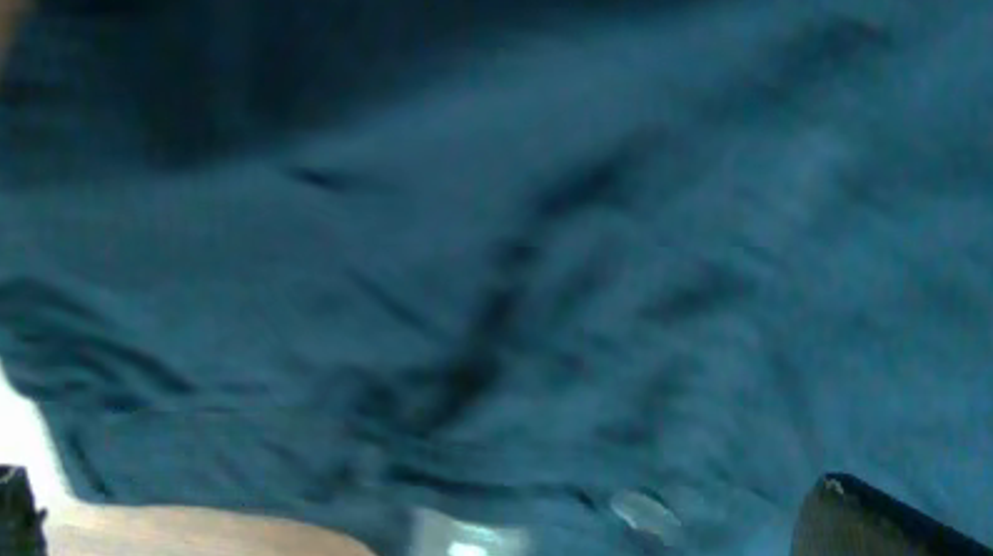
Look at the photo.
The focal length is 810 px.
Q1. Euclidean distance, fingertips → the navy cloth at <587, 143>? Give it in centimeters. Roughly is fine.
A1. approx 18 centimeters

